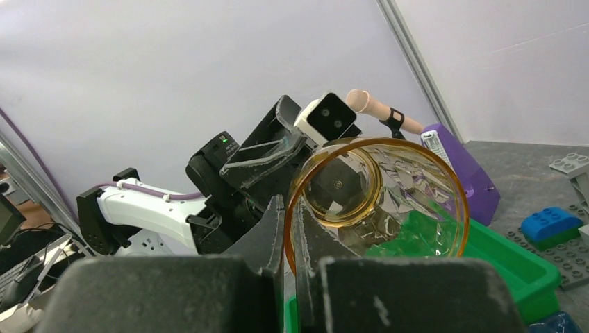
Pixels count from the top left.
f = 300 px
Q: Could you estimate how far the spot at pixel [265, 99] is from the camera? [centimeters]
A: Approx. 80.9 centimeters.
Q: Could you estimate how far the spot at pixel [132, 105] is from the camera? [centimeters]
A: Approx. 74.2 centimeters.
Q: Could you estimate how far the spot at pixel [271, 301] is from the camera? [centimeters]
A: Approx. 5.3 centimeters.
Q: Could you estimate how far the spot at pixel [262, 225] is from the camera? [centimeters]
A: Approx. 10.4 centimeters.
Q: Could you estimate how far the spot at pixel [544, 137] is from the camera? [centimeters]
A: Approx. 66.0 centimeters.
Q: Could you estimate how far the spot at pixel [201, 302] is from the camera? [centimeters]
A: Approx. 3.1 centimeters.
